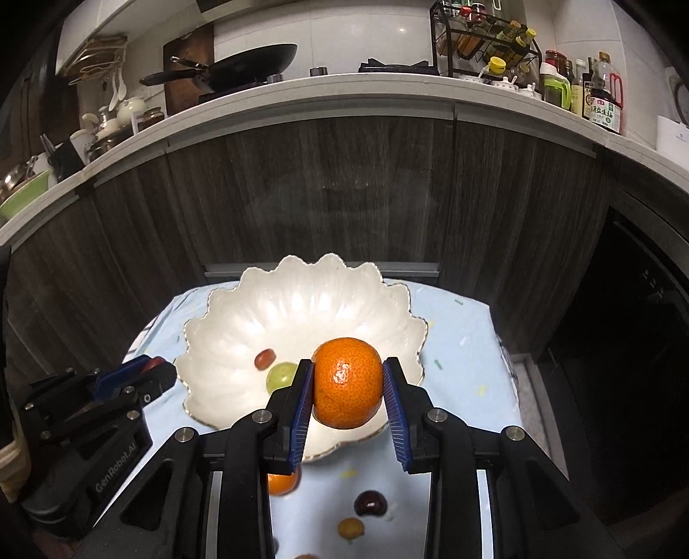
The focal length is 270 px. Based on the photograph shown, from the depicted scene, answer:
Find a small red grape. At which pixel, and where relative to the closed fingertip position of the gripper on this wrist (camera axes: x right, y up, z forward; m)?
(264, 358), offset (-0.105, -0.040, 0.182)

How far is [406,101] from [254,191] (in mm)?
339

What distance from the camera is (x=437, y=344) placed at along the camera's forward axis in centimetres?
33.1

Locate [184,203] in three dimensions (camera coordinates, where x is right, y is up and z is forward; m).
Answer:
(-0.380, 0.217, 0.506)

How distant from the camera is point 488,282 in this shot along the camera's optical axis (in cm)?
58.1

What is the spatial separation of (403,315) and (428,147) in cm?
31.4

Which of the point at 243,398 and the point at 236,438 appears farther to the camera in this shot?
the point at 243,398

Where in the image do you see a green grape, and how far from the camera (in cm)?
(280, 375), 25.8 cm

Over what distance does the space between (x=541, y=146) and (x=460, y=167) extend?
188mm

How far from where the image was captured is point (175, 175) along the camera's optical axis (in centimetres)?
45.9

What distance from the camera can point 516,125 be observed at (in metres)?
0.340

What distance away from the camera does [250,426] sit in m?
0.067

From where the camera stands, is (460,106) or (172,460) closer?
(172,460)

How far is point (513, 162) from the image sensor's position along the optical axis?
0.390m

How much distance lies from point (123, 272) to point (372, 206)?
2.745 feet

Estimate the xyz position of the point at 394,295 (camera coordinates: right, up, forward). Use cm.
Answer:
(5.7, 0.2, 32.6)

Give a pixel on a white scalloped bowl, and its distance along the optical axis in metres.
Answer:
(224, 327), 0.334 metres

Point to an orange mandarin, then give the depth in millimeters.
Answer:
(347, 389), 105 millimeters

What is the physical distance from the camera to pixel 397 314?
0.316 meters

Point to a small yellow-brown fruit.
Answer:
(350, 527)

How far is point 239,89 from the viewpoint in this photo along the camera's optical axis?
1.641 ft

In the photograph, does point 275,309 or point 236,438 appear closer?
point 236,438

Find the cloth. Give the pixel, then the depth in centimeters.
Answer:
(465, 370), 29.3 centimeters
